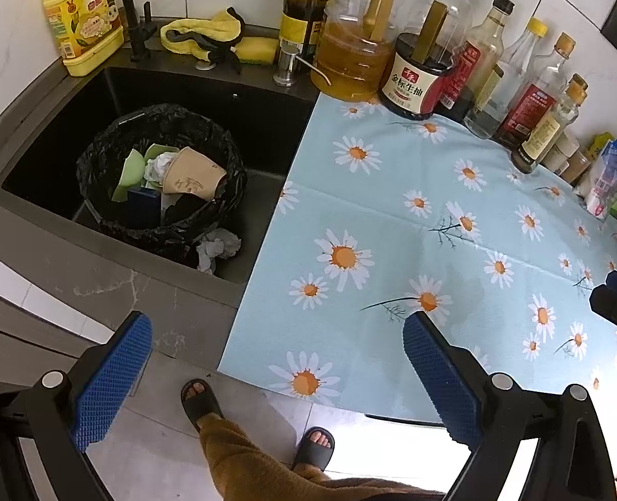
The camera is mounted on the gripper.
camera to the dark sink located at 40,153 distance pls
Report lengths in meters.
0.344 metres

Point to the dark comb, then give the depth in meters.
not visible

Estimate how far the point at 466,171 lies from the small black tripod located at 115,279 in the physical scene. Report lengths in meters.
small black tripod not found

